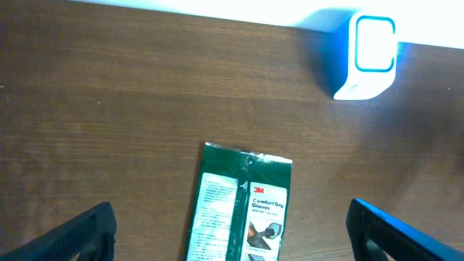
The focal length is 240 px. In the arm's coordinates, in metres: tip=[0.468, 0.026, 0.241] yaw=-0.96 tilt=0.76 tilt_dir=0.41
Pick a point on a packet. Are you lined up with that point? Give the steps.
Packet: pixel (241, 205)
Spot straight below the gripper: (199, 204)
Gap right in the image ≈ 0.060 m
Gap up in the image ≈ -0.002 m
Image right, in the arm's axes = (cos(yaw), sin(yaw)) = (cos(-0.96), sin(-0.96)) = (0.574, -0.819)
Image up, in the arm's axes = (-sin(yaw), cos(yaw)) = (0.819, 0.574)
Move = gap right × image right + gap up × image up = 0.060 × (0.574, -0.819) + (-0.002) × (0.819, 0.574) = (0.033, -0.050) m
New position = tip + move = (0.468, 0.026) + (0.033, -0.050) = (0.501, -0.024) m
Length of the move = √(0.033² + (-0.050)²) = 0.060 m
Lined up (within 0.02 m)? 0.060 ≥ 0.02, so no
